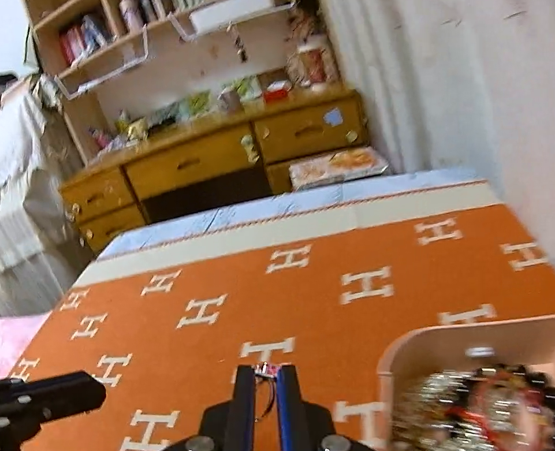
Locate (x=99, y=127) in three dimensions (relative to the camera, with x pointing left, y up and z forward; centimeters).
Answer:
(86.3, 51.2, 154.5)

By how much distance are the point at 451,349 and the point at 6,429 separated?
9.72 inches

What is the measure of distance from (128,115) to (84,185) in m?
0.505

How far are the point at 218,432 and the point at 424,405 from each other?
160 mm

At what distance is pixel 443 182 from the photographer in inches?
18.49

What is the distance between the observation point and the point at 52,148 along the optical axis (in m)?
1.319

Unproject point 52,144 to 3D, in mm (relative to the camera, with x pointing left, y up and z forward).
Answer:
(984, 401, 1318)

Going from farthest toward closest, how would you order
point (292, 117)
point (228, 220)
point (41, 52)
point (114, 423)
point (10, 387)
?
point (41, 52), point (292, 117), point (228, 220), point (114, 423), point (10, 387)

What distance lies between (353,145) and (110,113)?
48.44 inches

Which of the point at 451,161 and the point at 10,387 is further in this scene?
the point at 451,161

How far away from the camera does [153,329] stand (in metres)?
0.357

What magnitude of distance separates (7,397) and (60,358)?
0.860 ft

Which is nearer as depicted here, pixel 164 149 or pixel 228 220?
pixel 228 220

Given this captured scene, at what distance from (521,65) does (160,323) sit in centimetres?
45.5

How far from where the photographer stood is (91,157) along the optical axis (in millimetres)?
1468

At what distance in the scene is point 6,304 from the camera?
139.2 centimetres

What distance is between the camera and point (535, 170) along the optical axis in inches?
11.12

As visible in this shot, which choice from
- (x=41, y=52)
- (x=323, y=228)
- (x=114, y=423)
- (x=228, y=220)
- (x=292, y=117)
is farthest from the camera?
(x=41, y=52)

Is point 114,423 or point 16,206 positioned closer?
point 114,423

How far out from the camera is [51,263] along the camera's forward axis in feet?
4.214

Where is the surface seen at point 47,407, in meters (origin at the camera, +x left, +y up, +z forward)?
(0.116, -0.086, 0.131)

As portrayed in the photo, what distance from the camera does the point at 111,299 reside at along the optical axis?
44.4 cm

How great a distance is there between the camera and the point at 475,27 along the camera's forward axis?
0.983ft
